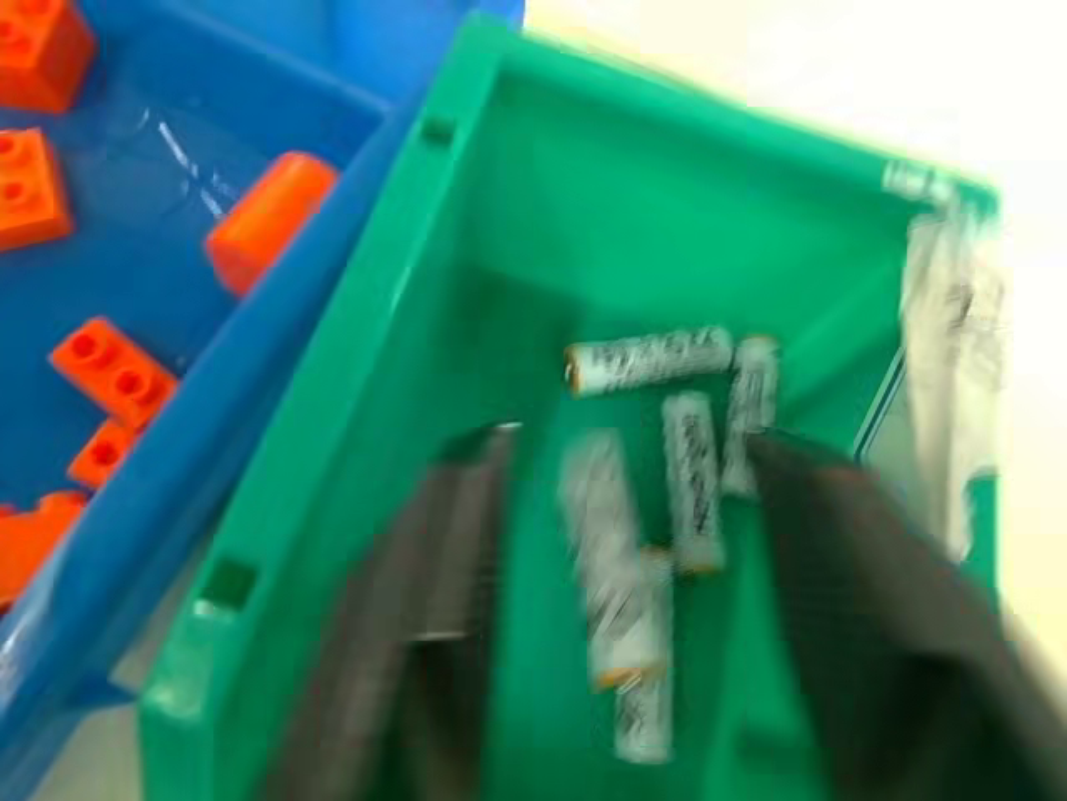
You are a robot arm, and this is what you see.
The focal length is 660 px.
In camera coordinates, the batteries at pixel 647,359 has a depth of 19 cm.
